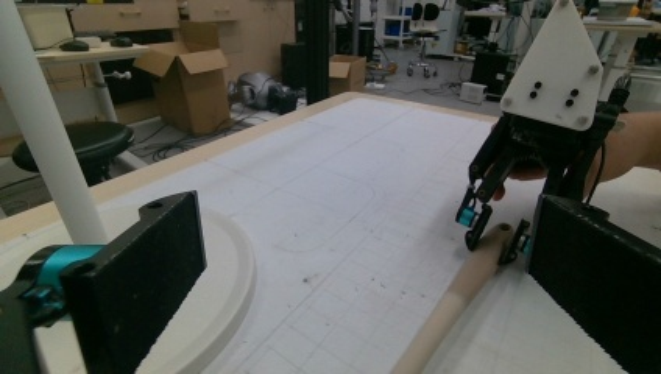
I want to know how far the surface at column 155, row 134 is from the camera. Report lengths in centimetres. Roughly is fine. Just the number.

231

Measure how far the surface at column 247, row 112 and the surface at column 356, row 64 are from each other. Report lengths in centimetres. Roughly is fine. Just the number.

98

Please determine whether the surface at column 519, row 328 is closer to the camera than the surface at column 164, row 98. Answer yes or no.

Yes

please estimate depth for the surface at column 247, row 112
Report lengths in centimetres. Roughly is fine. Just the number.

261

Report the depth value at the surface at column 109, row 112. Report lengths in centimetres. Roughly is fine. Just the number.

170

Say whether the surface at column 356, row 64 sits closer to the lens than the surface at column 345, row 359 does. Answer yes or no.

No

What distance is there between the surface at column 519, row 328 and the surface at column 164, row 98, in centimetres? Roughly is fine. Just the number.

257

